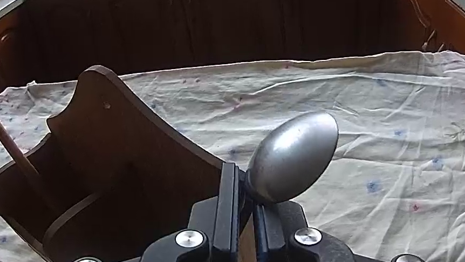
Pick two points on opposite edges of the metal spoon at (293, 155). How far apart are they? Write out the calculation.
Actual size ≈ 3.5 cm
Endpoints: (253, 196), (332, 117)
Size in pixels = √((332 − 253)² + (196 − 117)²) = 112 px
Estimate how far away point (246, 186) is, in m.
0.10
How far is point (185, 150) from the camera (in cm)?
13.1
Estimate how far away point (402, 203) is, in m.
0.24
